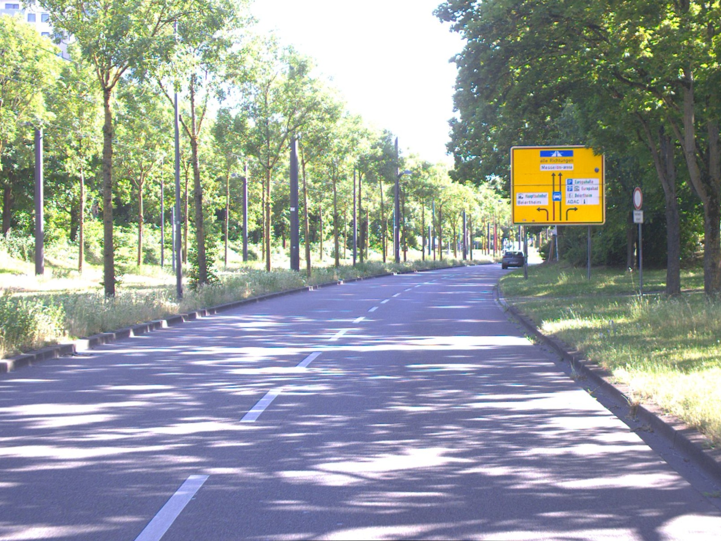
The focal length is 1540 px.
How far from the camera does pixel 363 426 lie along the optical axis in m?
12.9

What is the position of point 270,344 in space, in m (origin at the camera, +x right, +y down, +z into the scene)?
(-1.37, 1.12, 23.65)

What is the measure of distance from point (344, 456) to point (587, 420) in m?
2.99

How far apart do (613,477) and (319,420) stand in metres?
3.59

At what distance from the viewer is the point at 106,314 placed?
23.7 metres

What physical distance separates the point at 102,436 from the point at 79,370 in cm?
646

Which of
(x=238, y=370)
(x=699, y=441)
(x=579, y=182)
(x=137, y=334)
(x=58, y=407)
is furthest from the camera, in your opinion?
(x=579, y=182)

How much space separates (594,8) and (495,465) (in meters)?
17.4

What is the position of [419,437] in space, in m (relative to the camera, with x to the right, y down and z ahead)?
(0.47, 1.30, 12.11)

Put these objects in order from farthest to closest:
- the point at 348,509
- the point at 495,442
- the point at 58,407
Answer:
the point at 58,407 > the point at 495,442 > the point at 348,509

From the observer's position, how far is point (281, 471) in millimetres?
10275

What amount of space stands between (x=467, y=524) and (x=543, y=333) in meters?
18.5

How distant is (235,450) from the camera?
11.4 meters

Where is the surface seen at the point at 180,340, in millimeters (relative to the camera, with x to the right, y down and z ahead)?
(-2860, 1104, 24520)

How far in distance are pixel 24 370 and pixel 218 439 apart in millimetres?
6872

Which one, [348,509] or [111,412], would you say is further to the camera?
[111,412]

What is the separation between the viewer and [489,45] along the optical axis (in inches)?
1158

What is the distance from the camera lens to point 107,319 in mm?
23965

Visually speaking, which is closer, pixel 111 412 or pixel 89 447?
pixel 89 447

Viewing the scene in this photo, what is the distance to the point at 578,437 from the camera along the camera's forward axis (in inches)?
476

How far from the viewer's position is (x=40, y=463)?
10.6 meters

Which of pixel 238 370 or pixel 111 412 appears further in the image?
pixel 238 370

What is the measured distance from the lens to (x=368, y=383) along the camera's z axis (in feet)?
55.3
